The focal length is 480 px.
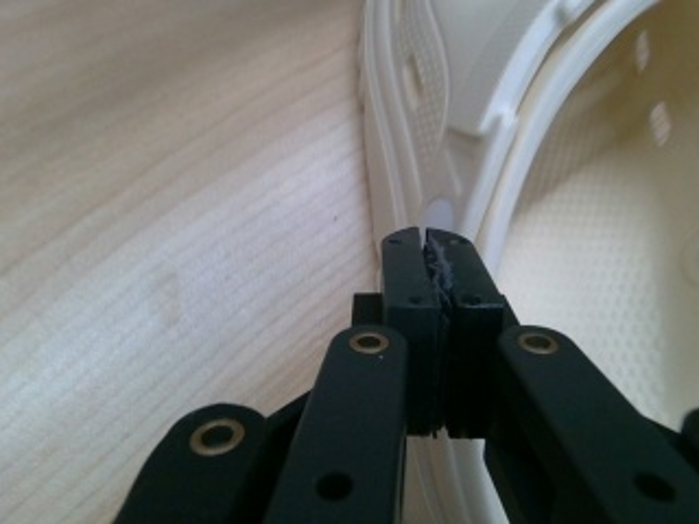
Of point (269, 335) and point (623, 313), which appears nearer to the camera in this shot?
point (269, 335)

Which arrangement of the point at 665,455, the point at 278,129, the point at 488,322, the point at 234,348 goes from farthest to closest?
the point at 278,129 → the point at 234,348 → the point at 488,322 → the point at 665,455

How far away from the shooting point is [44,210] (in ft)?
0.506

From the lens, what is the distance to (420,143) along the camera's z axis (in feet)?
0.446

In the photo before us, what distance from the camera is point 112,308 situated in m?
0.149

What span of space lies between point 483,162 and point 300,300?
7.8 centimetres

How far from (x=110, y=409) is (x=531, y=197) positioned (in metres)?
0.169

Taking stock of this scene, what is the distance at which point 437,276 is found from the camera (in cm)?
9.3

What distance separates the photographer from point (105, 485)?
0.444 ft

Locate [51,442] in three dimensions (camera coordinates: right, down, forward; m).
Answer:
(-0.083, 0.050, 0.137)

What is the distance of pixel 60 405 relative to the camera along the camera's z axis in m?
0.140

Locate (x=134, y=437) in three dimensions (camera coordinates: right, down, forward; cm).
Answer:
(-6.2, 5.1, 14.0)

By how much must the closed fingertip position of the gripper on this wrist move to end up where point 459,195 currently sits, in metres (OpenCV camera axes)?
(0.010, -0.023, -0.001)

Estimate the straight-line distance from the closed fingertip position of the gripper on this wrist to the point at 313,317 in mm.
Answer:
53

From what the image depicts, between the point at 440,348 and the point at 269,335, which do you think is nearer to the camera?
the point at 440,348

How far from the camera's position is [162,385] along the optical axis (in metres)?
0.145

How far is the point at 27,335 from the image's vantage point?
143 mm

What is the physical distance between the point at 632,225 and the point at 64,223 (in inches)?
8.19

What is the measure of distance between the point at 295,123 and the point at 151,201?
0.188ft

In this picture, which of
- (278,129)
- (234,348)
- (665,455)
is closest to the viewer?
(665,455)

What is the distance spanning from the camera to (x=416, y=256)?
97mm

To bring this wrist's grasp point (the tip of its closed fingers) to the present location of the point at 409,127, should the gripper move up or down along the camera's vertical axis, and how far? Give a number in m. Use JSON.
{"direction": "up", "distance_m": 0.048}

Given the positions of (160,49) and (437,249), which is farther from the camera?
(160,49)

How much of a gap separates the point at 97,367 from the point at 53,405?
0.048 ft

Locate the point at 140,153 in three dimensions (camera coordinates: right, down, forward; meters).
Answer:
(-0.070, -0.037, 0.164)

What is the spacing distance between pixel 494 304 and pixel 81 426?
4.87 inches

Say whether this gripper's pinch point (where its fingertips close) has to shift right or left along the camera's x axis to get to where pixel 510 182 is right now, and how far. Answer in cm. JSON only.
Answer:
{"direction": "right", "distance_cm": 2.0}
